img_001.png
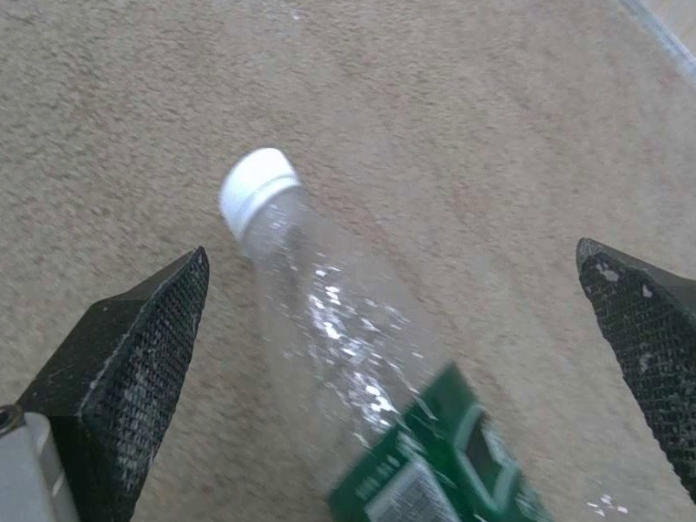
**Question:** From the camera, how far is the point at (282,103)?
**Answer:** Approximately 0.244 metres.

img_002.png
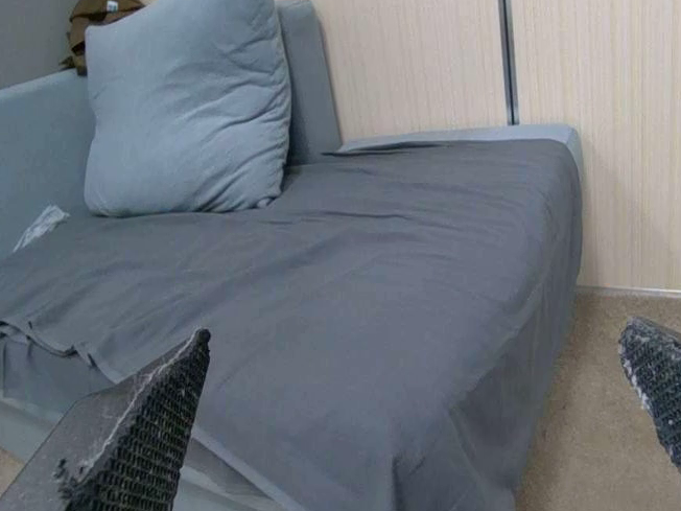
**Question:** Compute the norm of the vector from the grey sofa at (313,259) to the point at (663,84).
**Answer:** Close to 0.672 metres.

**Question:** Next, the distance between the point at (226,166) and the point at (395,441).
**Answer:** That's roughly 0.716 metres.

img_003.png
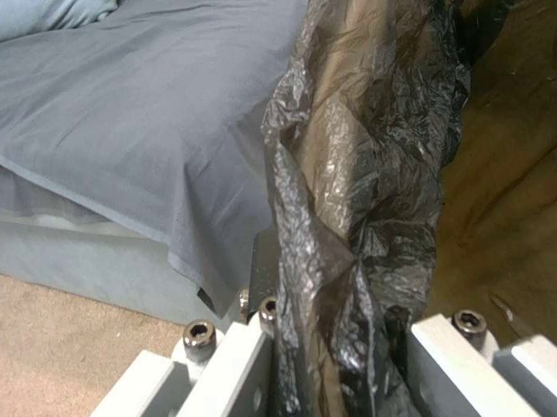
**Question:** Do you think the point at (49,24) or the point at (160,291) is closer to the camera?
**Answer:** The point at (160,291), I think.

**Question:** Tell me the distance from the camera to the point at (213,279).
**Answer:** It's roughly 0.484 metres from the lens.

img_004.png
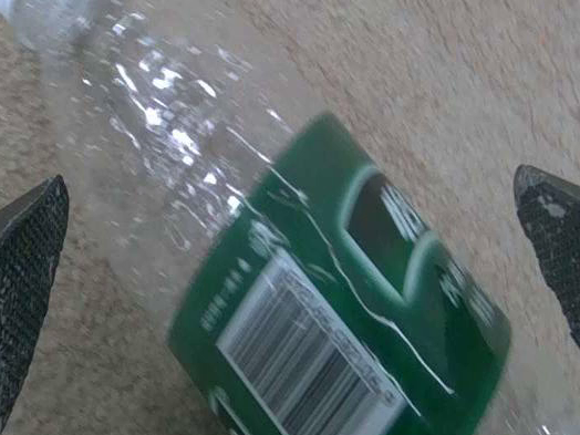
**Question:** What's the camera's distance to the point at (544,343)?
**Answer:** Approximately 0.199 metres.

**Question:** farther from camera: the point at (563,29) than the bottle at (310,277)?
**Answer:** Yes.

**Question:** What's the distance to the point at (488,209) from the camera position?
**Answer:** That's 0.216 metres.

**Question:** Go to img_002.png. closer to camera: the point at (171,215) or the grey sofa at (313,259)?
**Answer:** The grey sofa at (313,259).

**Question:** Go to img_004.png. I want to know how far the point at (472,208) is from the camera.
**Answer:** Somewhere near 0.214 metres.

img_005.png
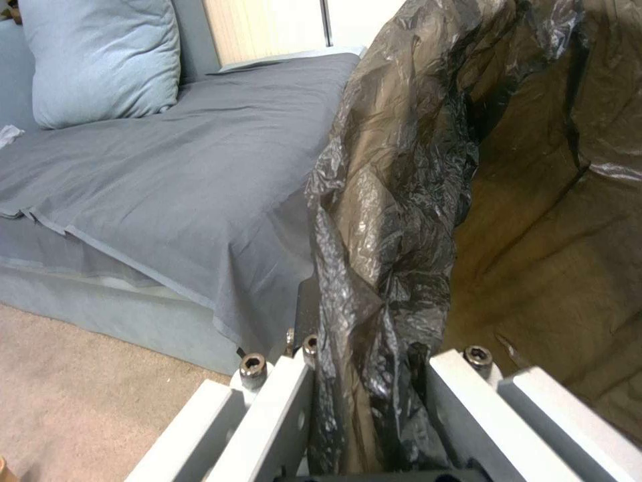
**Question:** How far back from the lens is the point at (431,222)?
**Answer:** Maybe 0.131 metres.

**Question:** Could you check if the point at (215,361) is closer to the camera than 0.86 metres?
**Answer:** Yes.

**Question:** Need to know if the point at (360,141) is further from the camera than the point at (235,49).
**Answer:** No.

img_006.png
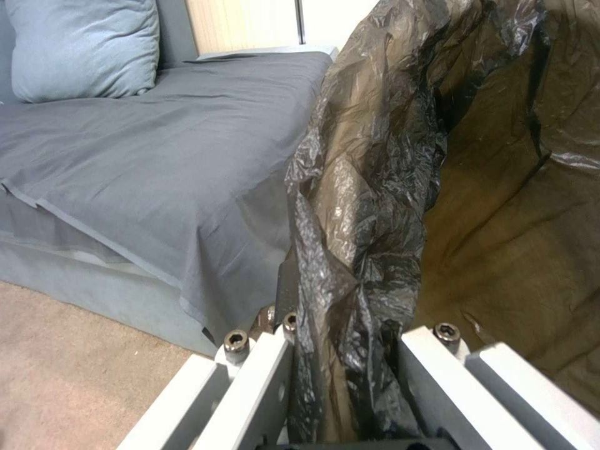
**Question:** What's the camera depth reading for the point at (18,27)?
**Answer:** I'd say 1.027 metres.

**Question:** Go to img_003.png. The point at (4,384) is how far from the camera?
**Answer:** Looks like 0.656 metres.

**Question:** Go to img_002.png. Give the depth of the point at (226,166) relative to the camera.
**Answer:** That's 1.053 metres.

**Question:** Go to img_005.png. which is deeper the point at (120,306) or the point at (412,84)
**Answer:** Farther: the point at (120,306)

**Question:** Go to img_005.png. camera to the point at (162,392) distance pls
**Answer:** 0.660 metres.

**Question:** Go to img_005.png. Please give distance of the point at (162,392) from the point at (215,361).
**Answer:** Around 0.127 metres.

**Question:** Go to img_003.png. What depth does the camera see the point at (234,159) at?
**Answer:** Looks like 0.489 metres.

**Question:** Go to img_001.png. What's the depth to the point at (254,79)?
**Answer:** That's 0.242 metres.

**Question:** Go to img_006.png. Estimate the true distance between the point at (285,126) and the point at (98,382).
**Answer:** Straight line: 0.547 metres.

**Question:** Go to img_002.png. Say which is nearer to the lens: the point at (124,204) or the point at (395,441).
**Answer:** The point at (395,441) is closer to the camera.

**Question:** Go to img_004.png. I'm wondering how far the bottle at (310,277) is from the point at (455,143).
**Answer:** About 0.131 metres.

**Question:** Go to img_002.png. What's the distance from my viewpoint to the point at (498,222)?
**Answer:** Looks like 0.723 metres.

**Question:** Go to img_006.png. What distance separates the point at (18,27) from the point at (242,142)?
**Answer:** My estimate is 1.030 metres.

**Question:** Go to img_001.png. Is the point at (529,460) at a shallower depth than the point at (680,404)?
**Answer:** No.

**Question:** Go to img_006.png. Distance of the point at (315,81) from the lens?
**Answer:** I'd say 0.790 metres.

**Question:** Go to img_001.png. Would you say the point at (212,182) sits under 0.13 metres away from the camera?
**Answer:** No.

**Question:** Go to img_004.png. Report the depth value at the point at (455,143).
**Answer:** About 0.219 metres.

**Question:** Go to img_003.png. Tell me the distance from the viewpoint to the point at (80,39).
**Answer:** Somewhere near 0.846 metres.

